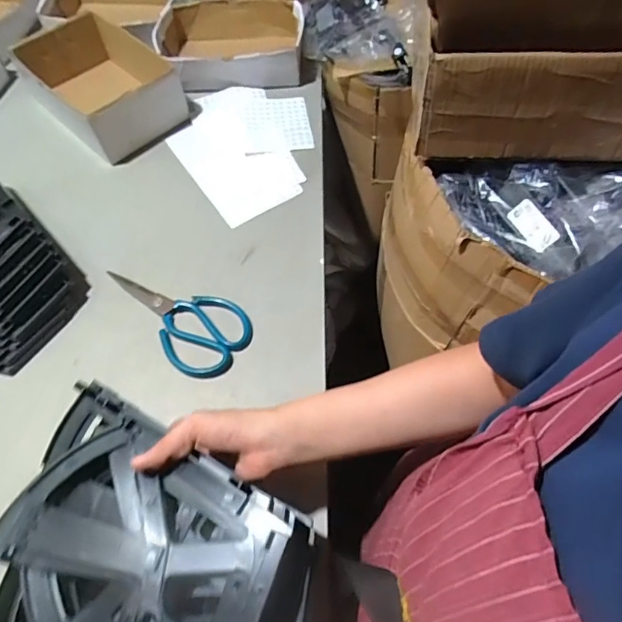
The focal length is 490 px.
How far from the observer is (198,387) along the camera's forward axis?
58.2 cm

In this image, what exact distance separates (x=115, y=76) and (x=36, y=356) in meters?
0.579

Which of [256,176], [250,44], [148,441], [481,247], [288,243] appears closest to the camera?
[148,441]

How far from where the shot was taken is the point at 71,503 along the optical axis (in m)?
0.436

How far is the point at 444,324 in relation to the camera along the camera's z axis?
629 mm

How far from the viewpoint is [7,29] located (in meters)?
0.990

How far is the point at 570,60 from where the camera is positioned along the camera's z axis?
47.1 cm

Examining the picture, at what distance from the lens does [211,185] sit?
2.483 ft

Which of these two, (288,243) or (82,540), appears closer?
(82,540)

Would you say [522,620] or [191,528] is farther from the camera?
[191,528]

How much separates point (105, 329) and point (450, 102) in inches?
19.46

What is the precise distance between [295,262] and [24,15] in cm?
87.4

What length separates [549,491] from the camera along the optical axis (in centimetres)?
19.9

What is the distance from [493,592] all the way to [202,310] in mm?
489

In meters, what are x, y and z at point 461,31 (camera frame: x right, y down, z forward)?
(0.158, -0.293, 0.513)

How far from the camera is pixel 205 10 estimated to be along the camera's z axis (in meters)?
0.947

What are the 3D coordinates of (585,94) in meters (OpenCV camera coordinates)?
(0.279, -0.220, 0.496)

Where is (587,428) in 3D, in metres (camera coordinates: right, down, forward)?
(0.113, 0.048, 0.200)

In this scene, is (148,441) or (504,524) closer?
(504,524)

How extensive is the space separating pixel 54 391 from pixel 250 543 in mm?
344

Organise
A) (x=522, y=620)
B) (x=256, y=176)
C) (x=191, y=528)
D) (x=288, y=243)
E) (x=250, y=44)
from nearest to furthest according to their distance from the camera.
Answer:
1. (x=522, y=620)
2. (x=191, y=528)
3. (x=288, y=243)
4. (x=256, y=176)
5. (x=250, y=44)

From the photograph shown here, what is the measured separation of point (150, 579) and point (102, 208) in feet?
1.825

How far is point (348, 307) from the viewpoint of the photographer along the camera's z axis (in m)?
1.243
